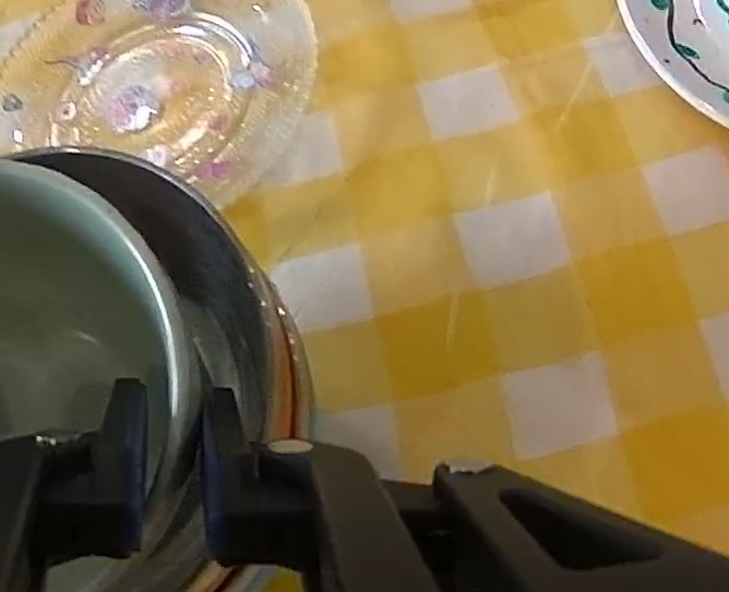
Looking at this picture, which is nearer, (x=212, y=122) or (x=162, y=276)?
(x=162, y=276)

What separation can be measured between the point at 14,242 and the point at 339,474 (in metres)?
0.090

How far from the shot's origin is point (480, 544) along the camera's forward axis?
7.9 cm

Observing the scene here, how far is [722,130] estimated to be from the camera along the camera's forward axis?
0.247 meters

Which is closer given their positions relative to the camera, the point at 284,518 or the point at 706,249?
the point at 284,518

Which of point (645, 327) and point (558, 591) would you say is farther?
point (645, 327)

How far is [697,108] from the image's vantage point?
0.240m

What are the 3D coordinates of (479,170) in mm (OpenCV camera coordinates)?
(38, -39, 260)

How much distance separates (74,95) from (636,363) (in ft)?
0.764

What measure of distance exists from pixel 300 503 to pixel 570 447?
0.469 feet

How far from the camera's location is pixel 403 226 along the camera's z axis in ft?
0.846

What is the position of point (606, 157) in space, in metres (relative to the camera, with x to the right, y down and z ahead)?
(0.078, -0.042, 0.252)

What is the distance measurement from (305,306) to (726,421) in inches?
5.19

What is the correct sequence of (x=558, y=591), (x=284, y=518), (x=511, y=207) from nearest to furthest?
(x=558, y=591), (x=284, y=518), (x=511, y=207)

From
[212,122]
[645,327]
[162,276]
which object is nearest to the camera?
[162,276]

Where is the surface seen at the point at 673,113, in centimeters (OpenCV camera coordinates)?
(10.4, -5.6, 25.3)

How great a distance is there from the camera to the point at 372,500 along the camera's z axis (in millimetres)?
87

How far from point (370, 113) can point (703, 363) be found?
0.138 meters

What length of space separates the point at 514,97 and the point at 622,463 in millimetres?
125

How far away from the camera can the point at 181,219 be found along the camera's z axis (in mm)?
150

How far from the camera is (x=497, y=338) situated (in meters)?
0.237

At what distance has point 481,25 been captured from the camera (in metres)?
0.283

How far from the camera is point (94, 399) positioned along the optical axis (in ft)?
0.533
